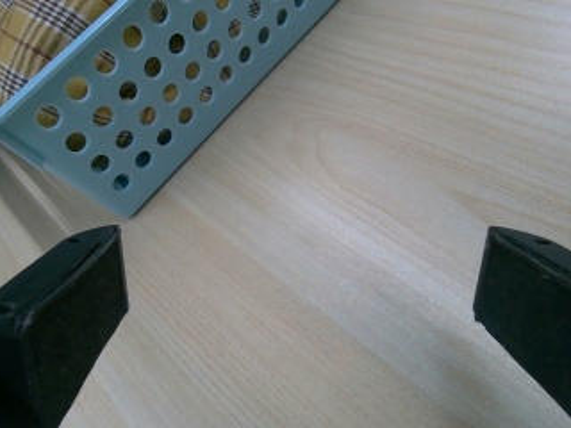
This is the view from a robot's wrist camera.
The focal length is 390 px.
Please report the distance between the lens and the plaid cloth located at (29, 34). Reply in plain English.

Relative to the camera, the plaid cloth located at (29, 34) sits at a depth of 141mm.

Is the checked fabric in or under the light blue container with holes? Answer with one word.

In

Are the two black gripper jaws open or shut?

The gripper jaws are open.

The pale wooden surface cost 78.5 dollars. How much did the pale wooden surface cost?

The pale wooden surface cost 78.5 dollars.

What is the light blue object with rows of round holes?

A plastic basket

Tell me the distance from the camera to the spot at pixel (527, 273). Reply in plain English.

The depth of the spot at pixel (527, 273) is 80mm.

